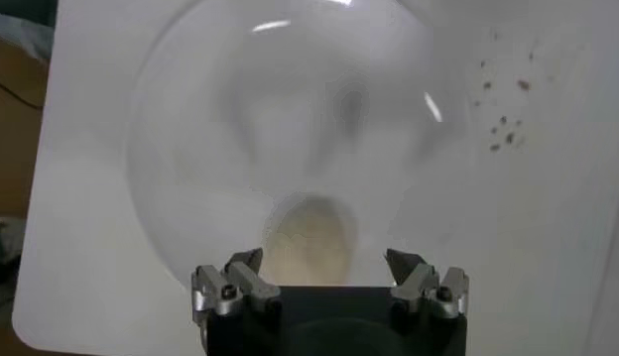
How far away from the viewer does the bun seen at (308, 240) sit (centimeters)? About 32.1 cm
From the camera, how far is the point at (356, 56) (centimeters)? About 30.5 cm
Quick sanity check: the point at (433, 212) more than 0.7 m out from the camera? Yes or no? No
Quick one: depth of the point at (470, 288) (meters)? About 0.354 m
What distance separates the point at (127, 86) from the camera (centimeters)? About 29.4 cm
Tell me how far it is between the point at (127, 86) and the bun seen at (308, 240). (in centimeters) About 22.0 cm
